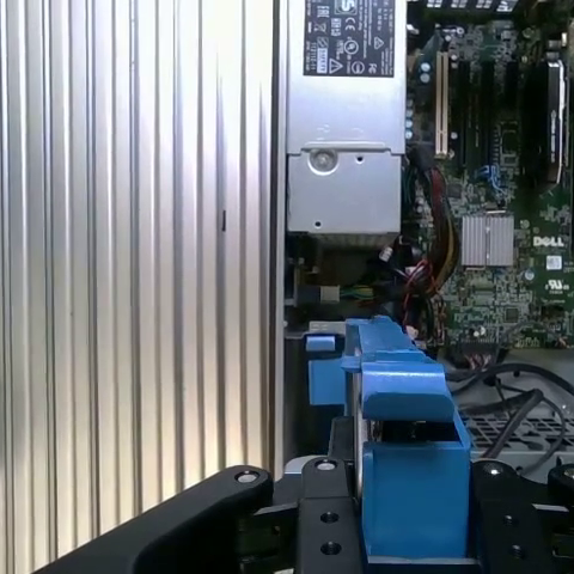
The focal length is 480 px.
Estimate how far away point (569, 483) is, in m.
0.103
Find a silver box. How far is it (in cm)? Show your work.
Position in the image: (344, 120)
Opposite edges: (287, 116), (403, 118)
Span in the image = √((403 − 287)² + (118 − 116)²) = 116 px
Physical span ≈ 6.4 cm
Depth = focal length × physical span ÷ span in the image = 480 × 6.4 ÷ 116 = 26.5 cm
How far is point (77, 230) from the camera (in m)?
0.430
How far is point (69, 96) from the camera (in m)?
0.429
